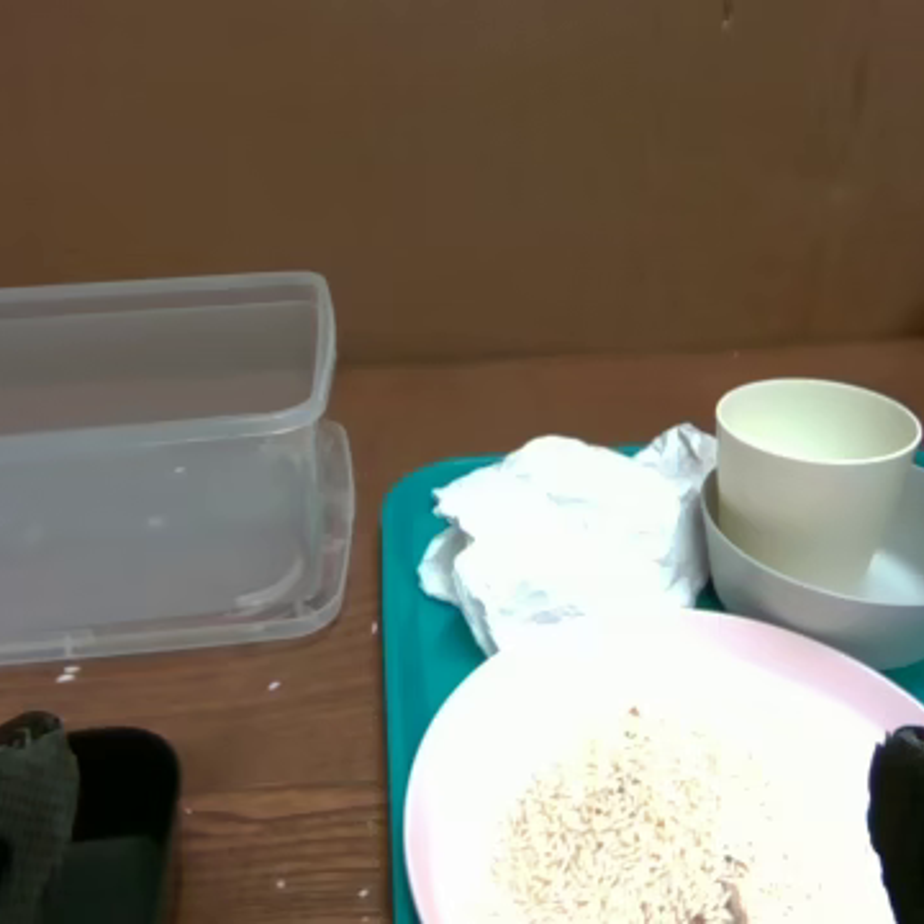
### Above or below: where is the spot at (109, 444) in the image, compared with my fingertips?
Above

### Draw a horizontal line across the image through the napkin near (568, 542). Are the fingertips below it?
Yes

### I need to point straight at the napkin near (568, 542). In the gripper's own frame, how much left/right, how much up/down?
Right by 3.9 centimetres, down by 11.7 centimetres

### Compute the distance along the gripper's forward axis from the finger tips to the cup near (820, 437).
About 25.4 centimetres

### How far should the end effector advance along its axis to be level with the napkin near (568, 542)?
About 23.7 centimetres

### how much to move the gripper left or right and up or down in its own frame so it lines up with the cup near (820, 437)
Right by 14.6 centimetres, down by 7.4 centimetres

